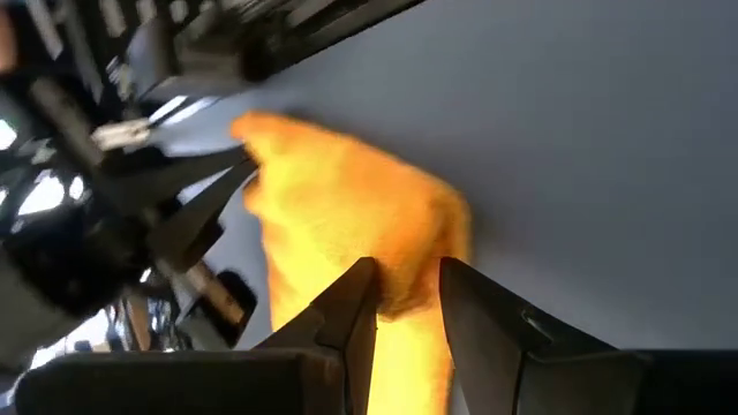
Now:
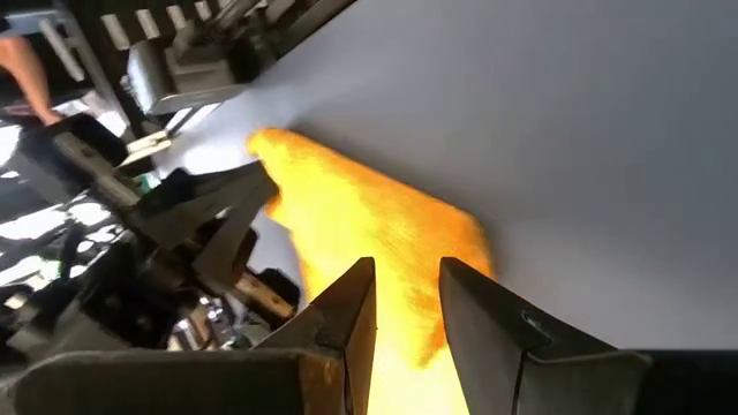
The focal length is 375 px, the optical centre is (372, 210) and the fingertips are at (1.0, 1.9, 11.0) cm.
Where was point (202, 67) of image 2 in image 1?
[213, 56]
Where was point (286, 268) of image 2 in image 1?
[248, 267]
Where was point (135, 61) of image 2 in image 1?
[139, 43]
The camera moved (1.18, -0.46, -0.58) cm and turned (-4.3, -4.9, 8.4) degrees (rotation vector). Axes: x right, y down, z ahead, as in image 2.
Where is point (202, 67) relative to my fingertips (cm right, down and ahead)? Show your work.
In image 1: (213, 56)
Lens distortion: small
With the camera's turn undone = (213, 56) rotated by (4.3, 4.9, -8.4) degrees = (223, 51)
Parallax in x = 223 - 202 = 21 px
Pixels from centre = 223 - 372 = -149 px
Depth = (focal length · move right - pixels from centre · move ahead) / parallax = (375 · 1.18 - (-149) · (-0.58)) / 21 = (442.5 - 86.42) / 21 = 356.08 / 21 = 17.0 cm
Right of the camera = (x - centre x) · depth / focal length = (202 - 372) · 17.0 / 375 = -7.7 cm
Down from the camera = (y - centre y) · depth / focal length = (67 - 210) · 17.0 / 375 = -6.5 cm
Offset = (right, down, depth) - fingertips = (-7.7, -6.5, 17.0) - (1.0, 1.9, 11.0) = (-8.7, -8.4, 6.0) cm
Would the fingertips close on that exact spot? no
